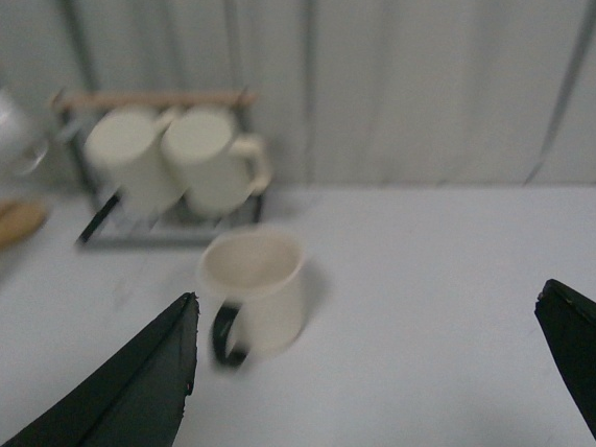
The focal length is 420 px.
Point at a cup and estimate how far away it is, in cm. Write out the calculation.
Pixel: (249, 269)
Edges: (242, 227), (268, 354)
Span in the image = sqrt((268 - 242)**2 + (354 - 227)**2) = 130 px
True span ~ 12.5 cm
Distance from the camera = focal length * true span / span in the image = 420 * 12.5 / 130 = 40.4 cm
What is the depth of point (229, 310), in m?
0.330
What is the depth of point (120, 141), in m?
0.424
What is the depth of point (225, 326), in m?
0.316
